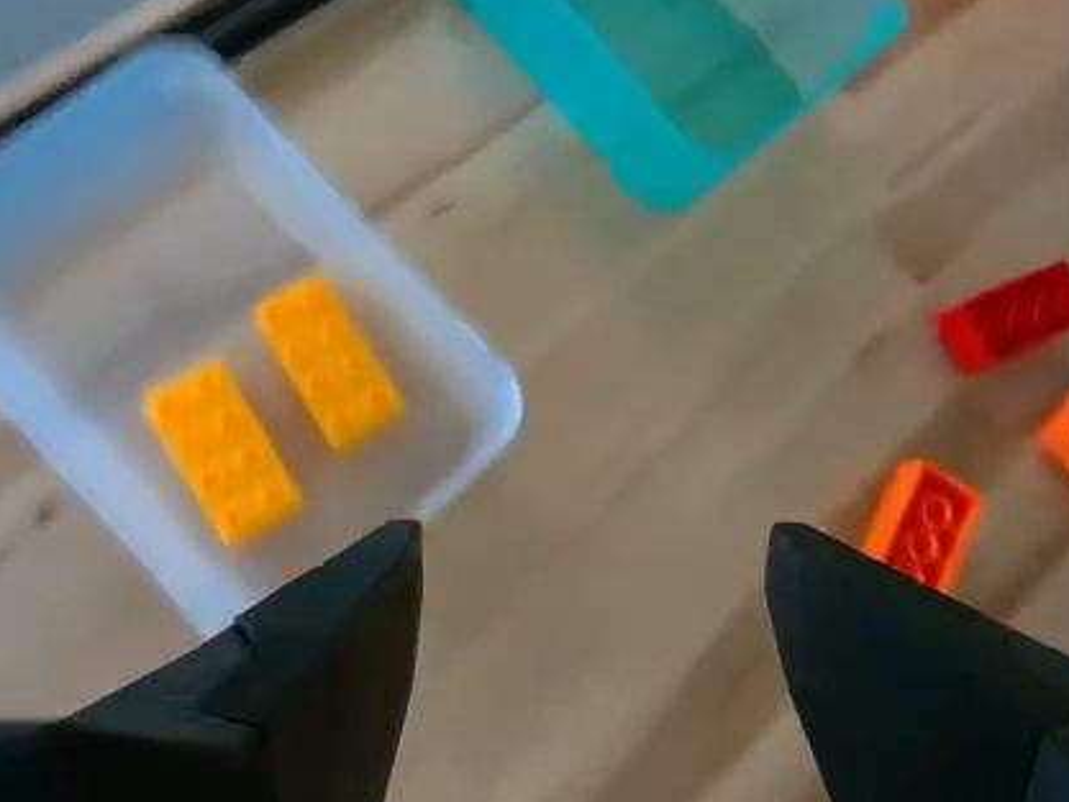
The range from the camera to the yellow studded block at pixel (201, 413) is 307 millimeters.
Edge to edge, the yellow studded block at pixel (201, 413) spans 33 millimeters.
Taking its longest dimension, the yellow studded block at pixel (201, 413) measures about 66 millimeters.
